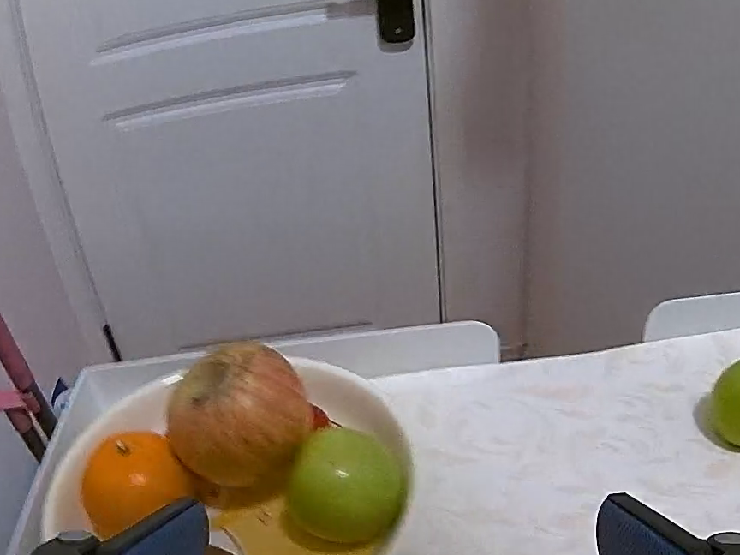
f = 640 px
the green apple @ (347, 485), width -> 52 mm
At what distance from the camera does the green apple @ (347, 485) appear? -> 280 mm
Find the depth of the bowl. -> 366 mm
